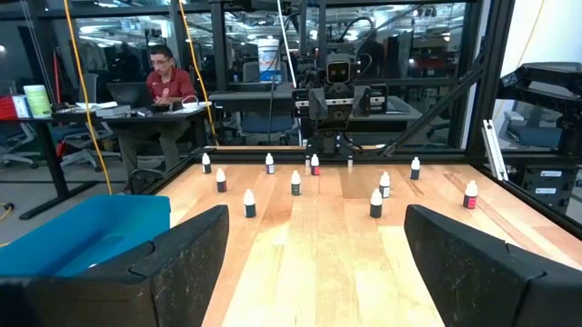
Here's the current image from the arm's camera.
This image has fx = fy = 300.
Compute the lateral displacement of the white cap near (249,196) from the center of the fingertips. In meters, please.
Taken left-right from the claw, the white cap near (249,196) is located 0.09 m to the left.
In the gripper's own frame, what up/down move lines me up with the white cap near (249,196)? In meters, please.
For the arm to point straight at the white cap near (249,196), its up/down shift in the end effector's frame is 0.17 m down.
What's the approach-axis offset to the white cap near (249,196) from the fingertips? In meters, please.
The approach-axis offset between the TCP and the white cap near (249,196) is 0.36 m.
